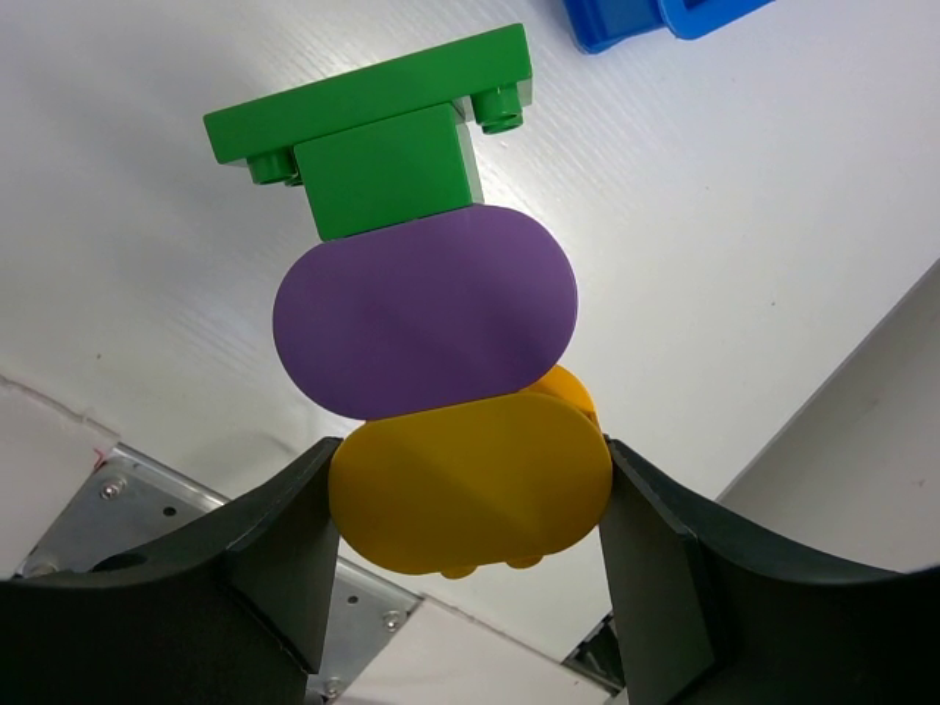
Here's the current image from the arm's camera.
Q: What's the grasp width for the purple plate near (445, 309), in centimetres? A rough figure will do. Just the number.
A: 4
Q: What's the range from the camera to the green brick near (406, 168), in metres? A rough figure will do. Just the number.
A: 0.11
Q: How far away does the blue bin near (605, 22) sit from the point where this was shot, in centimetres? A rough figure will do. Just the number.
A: 26
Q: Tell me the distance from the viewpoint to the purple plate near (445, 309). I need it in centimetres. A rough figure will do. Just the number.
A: 11
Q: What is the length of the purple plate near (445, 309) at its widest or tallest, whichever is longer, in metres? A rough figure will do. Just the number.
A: 0.06
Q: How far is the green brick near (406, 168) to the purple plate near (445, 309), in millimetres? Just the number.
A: 27
